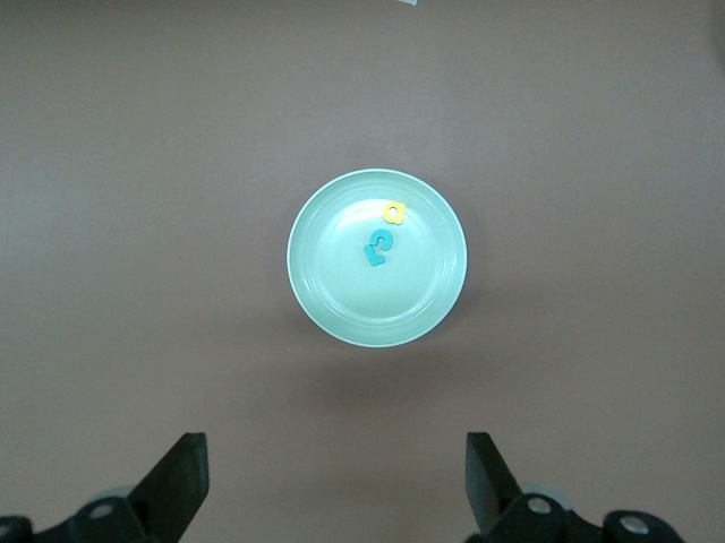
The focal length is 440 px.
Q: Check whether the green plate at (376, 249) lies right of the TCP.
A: yep
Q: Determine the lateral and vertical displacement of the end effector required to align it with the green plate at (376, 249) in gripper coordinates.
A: right 2.2 cm, then up 6.3 cm
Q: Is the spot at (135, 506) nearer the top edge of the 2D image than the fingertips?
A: nope
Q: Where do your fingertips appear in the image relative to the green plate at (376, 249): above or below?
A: below
